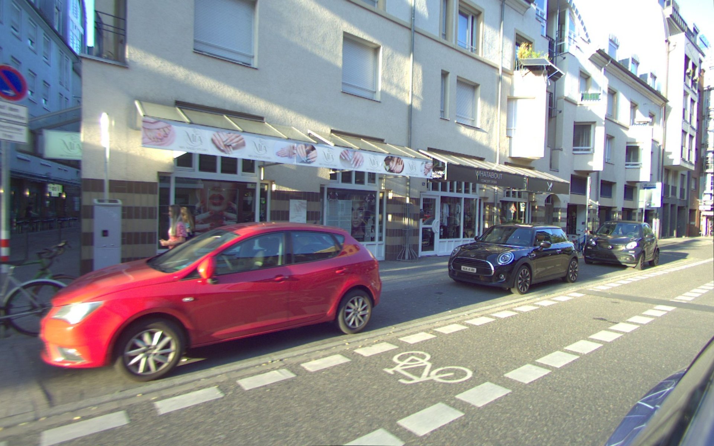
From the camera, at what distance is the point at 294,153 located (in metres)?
8.23

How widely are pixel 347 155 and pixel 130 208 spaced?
4.82 m

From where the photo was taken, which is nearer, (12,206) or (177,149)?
(177,149)

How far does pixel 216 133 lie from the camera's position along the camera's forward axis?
7196mm

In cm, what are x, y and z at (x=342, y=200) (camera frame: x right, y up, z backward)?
(-29, 51, -1102)

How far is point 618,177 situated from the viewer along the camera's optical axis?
76.4ft

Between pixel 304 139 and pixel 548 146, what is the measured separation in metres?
14.1

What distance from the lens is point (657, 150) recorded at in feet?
91.2

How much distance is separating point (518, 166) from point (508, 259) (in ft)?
28.8

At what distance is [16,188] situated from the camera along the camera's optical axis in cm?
2296

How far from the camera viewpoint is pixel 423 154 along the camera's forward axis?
41.2 ft

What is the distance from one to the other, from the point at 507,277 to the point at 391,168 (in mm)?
4005

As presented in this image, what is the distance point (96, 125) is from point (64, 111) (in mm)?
1233

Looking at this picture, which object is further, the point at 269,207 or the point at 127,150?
the point at 269,207

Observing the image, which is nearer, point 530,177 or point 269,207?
point 269,207

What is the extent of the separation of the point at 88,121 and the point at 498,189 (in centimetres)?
1378

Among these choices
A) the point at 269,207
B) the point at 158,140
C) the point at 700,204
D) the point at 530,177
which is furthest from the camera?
the point at 700,204

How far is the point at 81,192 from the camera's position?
6895 millimetres

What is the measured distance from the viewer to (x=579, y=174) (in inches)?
873

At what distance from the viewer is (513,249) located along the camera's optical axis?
778 centimetres

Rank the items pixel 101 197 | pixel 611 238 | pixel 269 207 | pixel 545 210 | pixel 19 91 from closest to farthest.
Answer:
pixel 19 91, pixel 101 197, pixel 269 207, pixel 611 238, pixel 545 210

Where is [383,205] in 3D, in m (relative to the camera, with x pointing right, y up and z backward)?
(1.01, 0.40, -11.89)

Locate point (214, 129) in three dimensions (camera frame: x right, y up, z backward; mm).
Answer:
(-2674, 1663, -7151)
